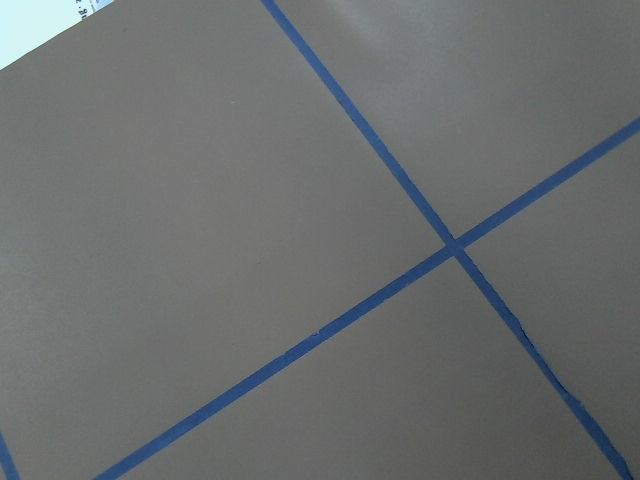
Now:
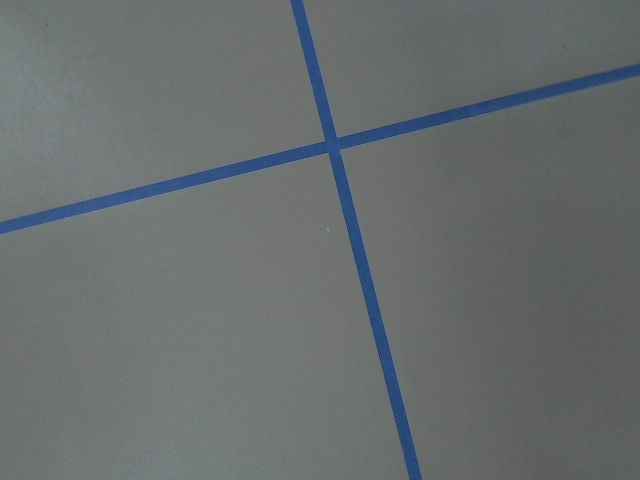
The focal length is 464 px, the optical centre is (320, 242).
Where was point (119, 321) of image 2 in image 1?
out of view
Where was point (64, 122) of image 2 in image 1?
out of view
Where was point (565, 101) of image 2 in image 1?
[275, 382]
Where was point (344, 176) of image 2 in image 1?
out of view
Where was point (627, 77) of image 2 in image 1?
[327, 338]
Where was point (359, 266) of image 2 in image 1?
out of view
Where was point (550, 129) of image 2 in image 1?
[268, 415]
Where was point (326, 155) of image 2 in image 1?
out of view
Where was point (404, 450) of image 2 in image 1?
out of view
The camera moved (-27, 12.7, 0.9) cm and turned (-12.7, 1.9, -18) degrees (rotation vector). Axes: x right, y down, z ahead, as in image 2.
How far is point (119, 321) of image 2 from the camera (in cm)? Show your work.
Match in image 1: out of view, so can't triangulate
Depth ~ 38.6 cm
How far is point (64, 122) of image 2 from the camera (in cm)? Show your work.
Match in image 1: out of view, so can't triangulate
Depth ~ 38.9 cm
